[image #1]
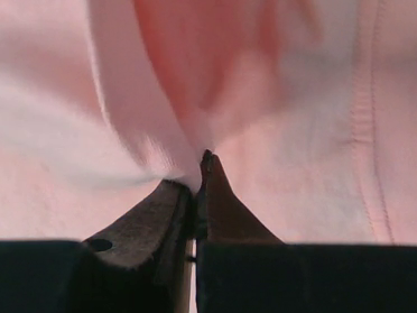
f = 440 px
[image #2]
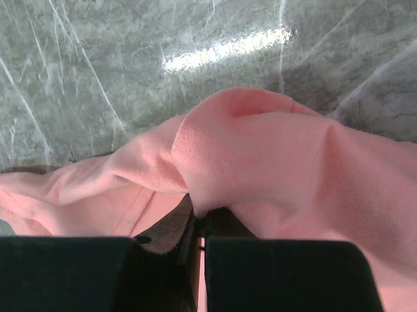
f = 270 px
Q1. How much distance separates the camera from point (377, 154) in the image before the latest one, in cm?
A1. About 18.1 cm

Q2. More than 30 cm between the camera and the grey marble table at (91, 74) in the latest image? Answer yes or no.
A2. No

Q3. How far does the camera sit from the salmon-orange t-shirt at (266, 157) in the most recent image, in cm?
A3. About 12.8 cm

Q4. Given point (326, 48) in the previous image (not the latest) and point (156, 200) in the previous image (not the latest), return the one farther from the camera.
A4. Point (326, 48) in the previous image (not the latest)

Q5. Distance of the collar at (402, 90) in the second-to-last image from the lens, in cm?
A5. About 16.7 cm

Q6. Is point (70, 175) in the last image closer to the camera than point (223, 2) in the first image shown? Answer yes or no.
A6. No

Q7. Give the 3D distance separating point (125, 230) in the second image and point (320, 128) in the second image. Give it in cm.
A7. About 21.3 cm

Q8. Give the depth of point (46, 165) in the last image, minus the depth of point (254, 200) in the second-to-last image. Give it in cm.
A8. 8.1 cm

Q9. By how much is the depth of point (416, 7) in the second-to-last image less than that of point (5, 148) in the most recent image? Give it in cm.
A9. 16.9 cm

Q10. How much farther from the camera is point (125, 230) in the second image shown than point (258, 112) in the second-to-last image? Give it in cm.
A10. 7.9 cm

